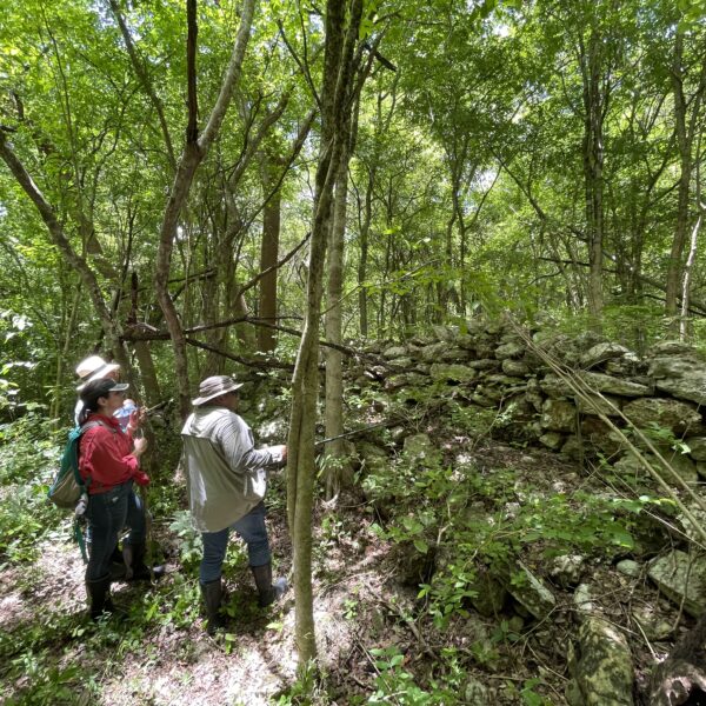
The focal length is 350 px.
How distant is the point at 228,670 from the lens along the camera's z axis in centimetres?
263

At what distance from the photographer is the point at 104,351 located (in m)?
5.57

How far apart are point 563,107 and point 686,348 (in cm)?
585

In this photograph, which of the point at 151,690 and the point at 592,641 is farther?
the point at 151,690

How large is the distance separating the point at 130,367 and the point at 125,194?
3447 mm

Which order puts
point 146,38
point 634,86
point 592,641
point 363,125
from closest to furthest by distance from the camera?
point 592,641, point 146,38, point 634,86, point 363,125

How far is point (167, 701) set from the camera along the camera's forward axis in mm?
2447

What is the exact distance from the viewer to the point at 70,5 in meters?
3.89

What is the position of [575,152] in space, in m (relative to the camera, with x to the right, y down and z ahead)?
(4.39, -3.95, 6.88)

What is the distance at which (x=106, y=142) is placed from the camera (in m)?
5.07

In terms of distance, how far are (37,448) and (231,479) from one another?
418cm

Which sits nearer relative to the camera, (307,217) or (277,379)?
(277,379)

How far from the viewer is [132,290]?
157 inches

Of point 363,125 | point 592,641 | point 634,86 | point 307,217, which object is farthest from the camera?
point 307,217

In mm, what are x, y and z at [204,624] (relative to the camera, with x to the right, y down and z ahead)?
(-1257, 2291, 2949)

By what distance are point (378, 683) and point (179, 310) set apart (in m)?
8.62

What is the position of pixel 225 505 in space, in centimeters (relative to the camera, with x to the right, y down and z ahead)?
(-102, 122, 280)

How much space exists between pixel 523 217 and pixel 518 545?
9608mm

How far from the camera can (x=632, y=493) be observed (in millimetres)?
2975

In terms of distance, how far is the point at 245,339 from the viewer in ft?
25.9

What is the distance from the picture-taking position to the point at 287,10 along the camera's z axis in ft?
12.4

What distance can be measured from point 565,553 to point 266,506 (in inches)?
123

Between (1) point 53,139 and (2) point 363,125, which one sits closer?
(1) point 53,139
